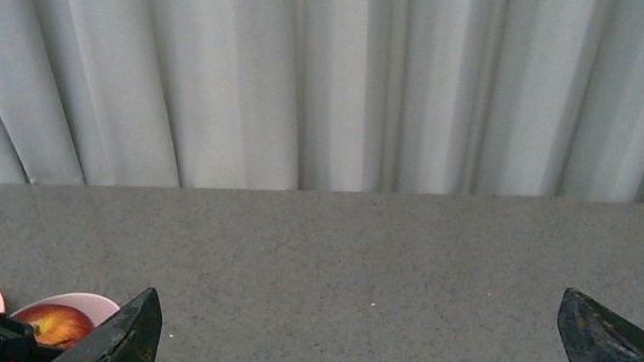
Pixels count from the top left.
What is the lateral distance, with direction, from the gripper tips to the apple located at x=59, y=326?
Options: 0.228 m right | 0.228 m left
0.228 m left
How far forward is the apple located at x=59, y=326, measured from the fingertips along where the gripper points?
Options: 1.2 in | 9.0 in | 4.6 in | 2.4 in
9.0 in
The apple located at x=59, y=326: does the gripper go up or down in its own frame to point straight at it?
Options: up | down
down
